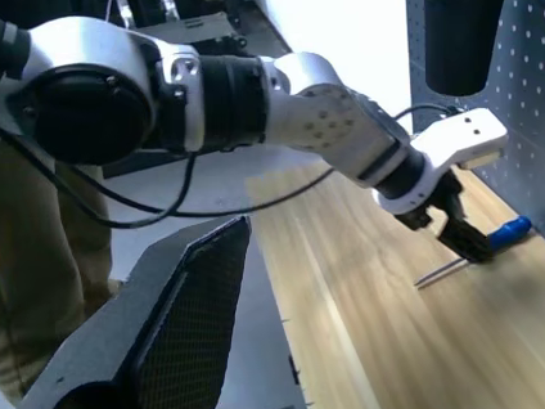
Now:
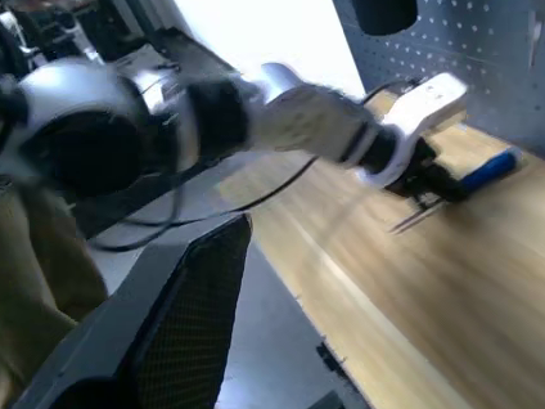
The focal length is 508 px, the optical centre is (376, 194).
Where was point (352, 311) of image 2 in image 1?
[333, 356]
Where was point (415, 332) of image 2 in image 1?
[388, 399]
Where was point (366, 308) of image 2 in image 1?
[348, 357]
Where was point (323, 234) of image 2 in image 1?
[331, 269]
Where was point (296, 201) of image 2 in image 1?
[313, 222]
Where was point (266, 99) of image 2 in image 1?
moved
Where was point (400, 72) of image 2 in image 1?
hidden
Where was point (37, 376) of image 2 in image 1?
on the gripper
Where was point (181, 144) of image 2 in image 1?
moved
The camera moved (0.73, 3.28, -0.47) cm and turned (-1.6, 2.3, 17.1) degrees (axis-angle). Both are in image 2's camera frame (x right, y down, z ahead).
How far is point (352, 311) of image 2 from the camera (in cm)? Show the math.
In image 1: (333, 356)
Lens distortion: small
With the camera's turn undone = (333, 356) rotated by (1.6, -2.3, -17.1) degrees = (360, 349)
Shift in y = 349 − 311 = 38 px
Pixels from centre = 349 − 194 = 155 px
Depth = (focal length × move down − pixels from centre × move ahead) / shift = (508 × 3.28 − 155 × (-0.47)) / 38 = (1666.24 − (-72.85)) / 38 = 1739.09 / 38 = 45.8 cm
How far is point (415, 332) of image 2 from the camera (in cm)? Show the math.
In image 1: (388, 399)
Lens distortion: small
With the camera's turn undone = (388, 399) rotated by (1.6, -2.3, -17.1) degrees = (425, 373)
Shift in y = 373 − 332 = 41 px
Pixels from centre = 373 − 194 = 179 px
Depth = (focal length × move down − pixels from centre × move ahead) / shift = (508 × 3.28 − 179 × (-0.47)) / 41 = (1666.24 − (-84.13)) / 41 = 1750.37 / 41 = 42.7 cm
